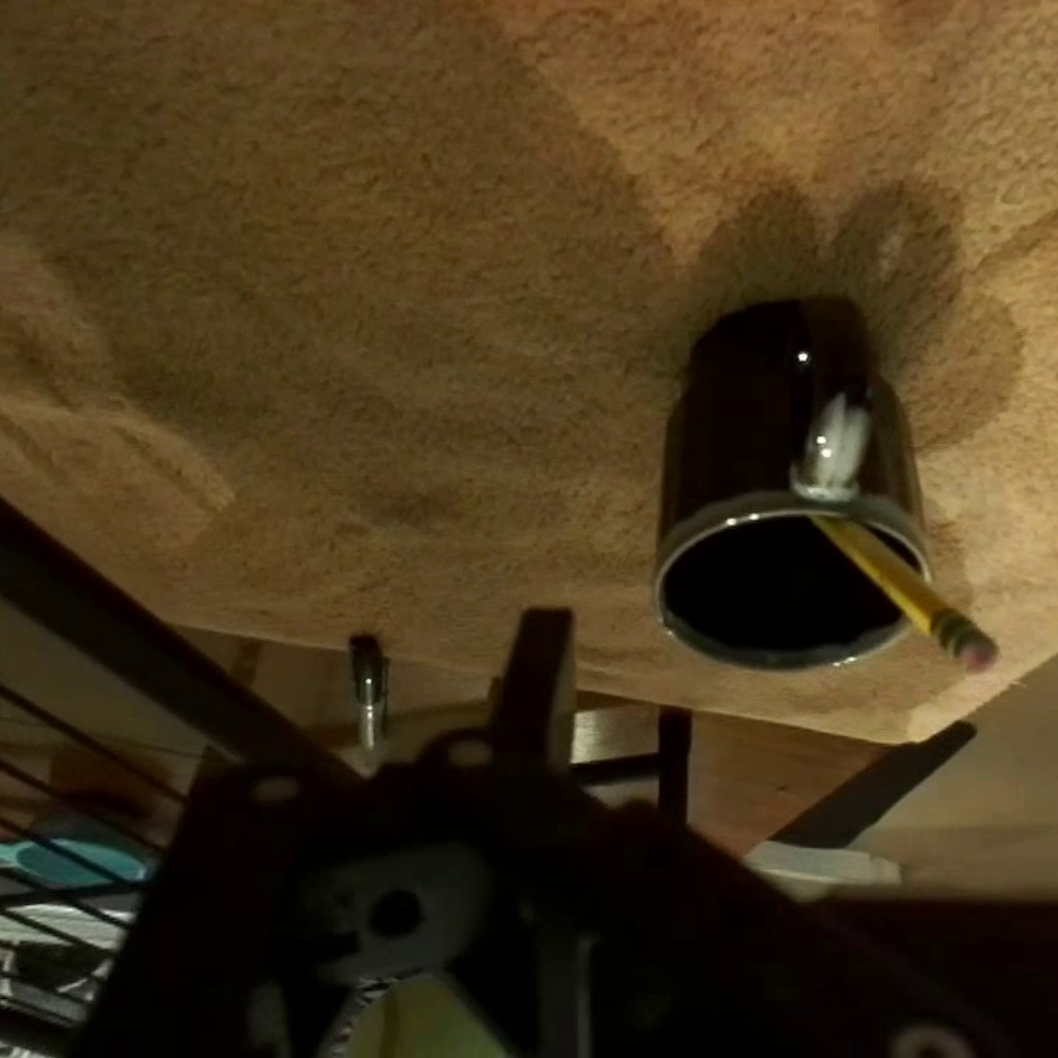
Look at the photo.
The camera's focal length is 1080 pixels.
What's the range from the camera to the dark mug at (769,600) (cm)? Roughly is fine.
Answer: 31
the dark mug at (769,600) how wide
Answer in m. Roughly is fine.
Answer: 0.06
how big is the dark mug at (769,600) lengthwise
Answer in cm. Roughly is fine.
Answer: 10
